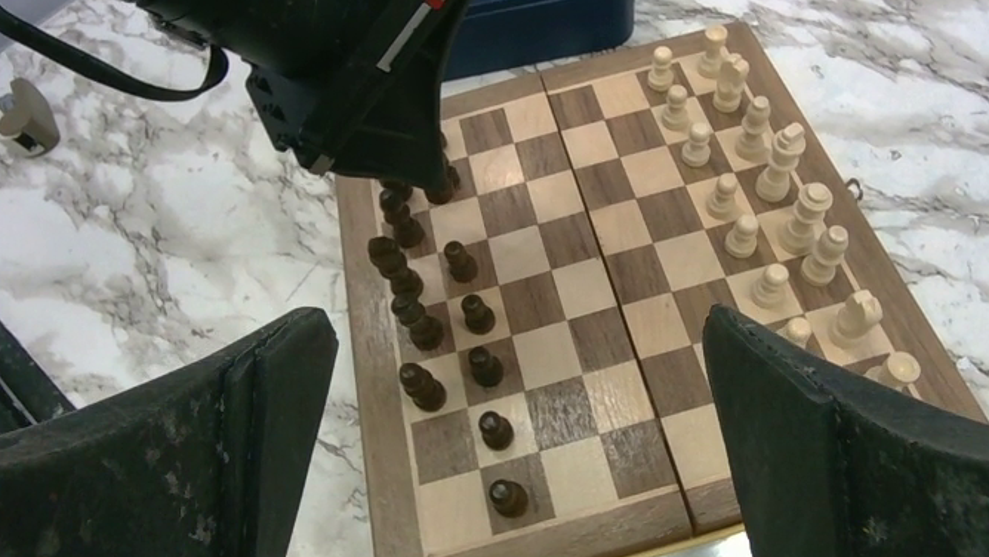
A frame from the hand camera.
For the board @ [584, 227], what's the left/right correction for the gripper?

1.2 inches right

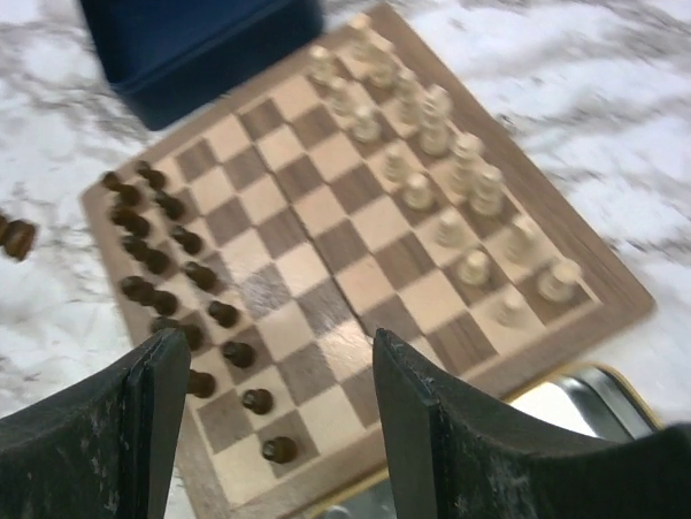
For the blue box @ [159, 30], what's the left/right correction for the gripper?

4.9 inches left

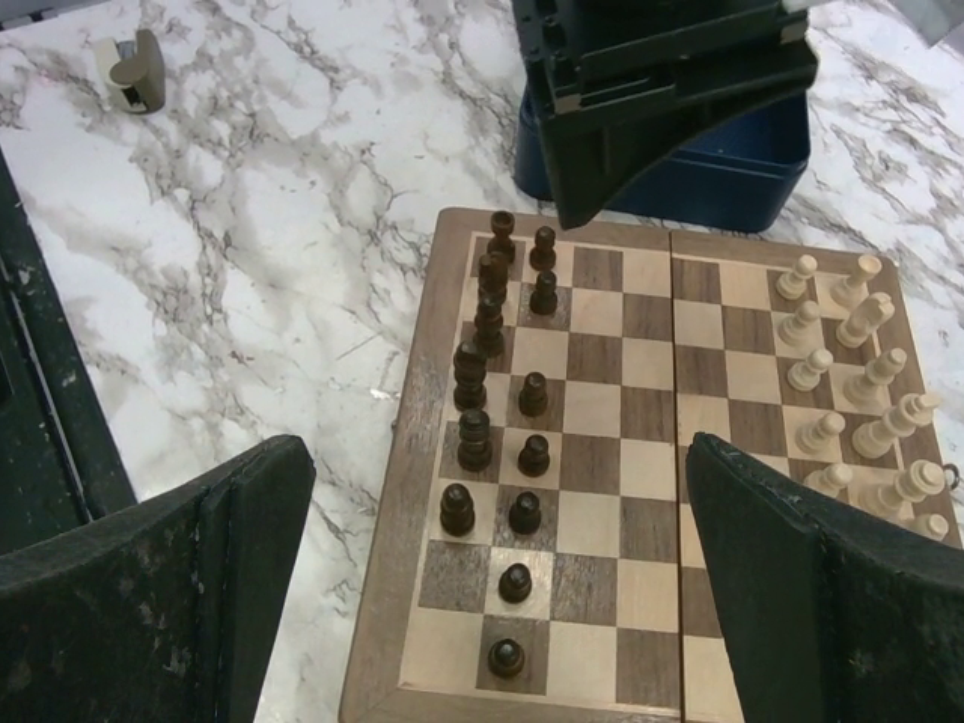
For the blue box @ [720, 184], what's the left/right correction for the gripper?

5.2 inches right

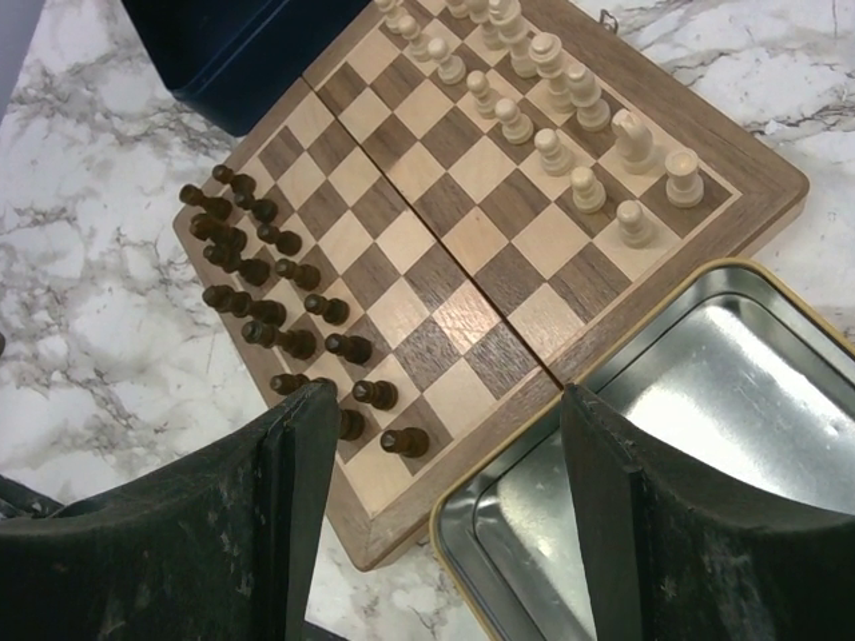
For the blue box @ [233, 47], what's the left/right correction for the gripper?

6.0 inches left

